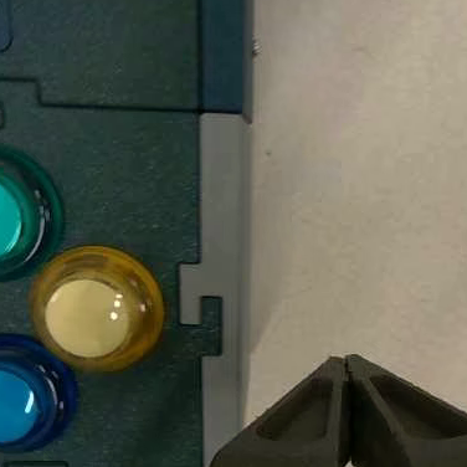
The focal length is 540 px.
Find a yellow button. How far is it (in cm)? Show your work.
Position in the image: (97, 309)
Endpoints: (31, 308), (163, 308)
Apparent size = 163 - 31 = 132 px
True size ~ 3.2 cm
Depth = focal length * true size / apparent size = 540 * 3.2 / 132 = 13.1 cm
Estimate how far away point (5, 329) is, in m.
0.138
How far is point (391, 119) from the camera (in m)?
0.215
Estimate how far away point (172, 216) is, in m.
0.134
